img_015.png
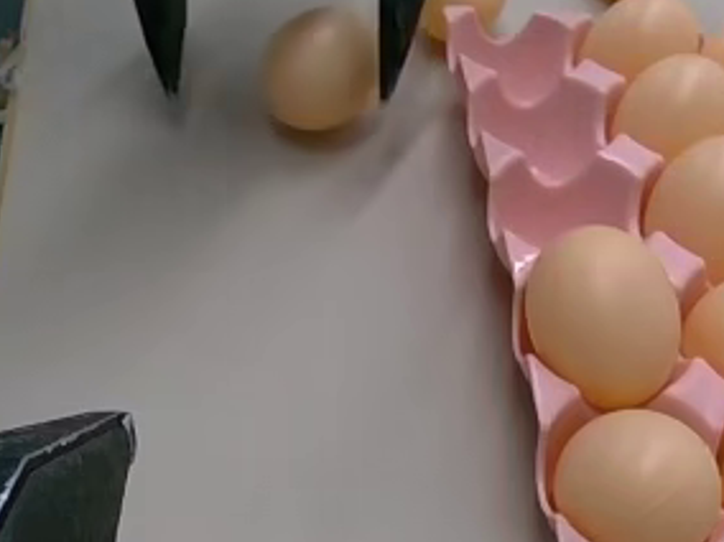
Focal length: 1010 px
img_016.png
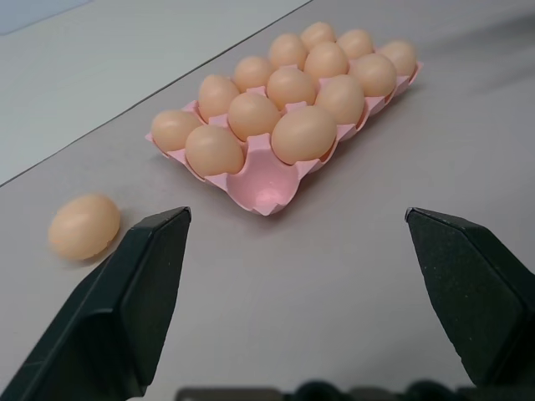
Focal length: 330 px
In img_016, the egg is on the left.
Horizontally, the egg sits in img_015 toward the right.
